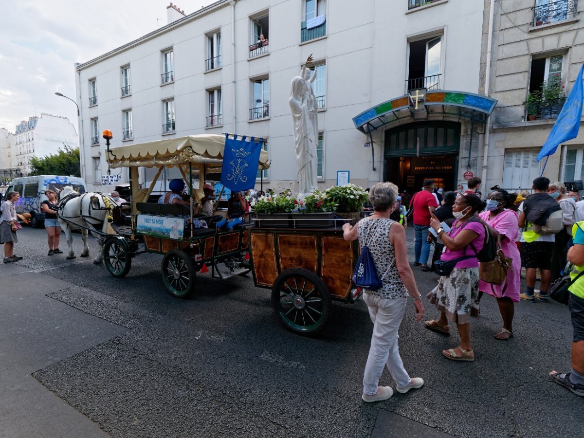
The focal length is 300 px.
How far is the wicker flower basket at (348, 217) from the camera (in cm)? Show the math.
Opposite edges: (335, 214), (360, 214)
True span ~ 29.7 cm
Span in pixels = 360 - 335 = 25 px
Depth = focal length * true span / span in pixels = 300 * 29.7 / 25 = 356.4 cm
